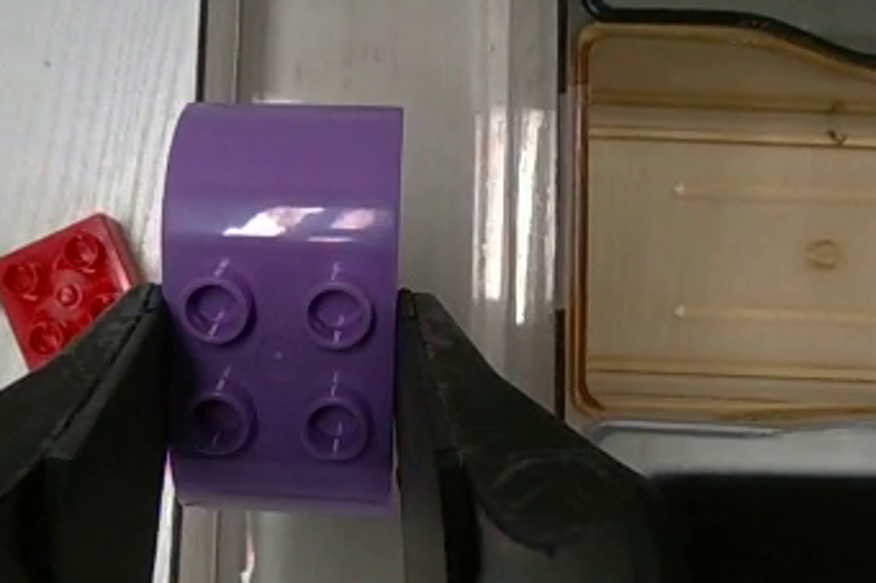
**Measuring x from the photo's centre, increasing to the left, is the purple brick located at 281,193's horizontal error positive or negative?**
positive

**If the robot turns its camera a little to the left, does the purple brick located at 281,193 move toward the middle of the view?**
yes

